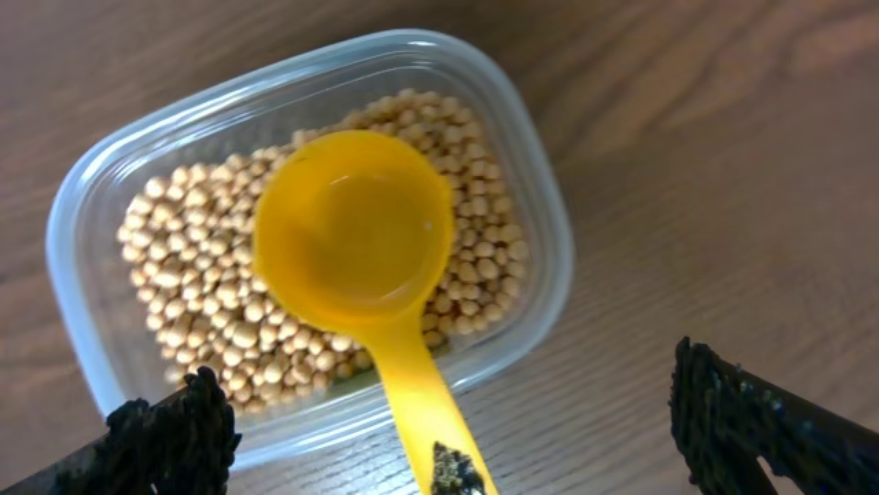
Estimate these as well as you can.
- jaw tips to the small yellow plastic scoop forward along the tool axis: 7.4 cm.
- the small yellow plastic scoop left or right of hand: Left.
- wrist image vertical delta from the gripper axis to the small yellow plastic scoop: Up by 0.9 cm.
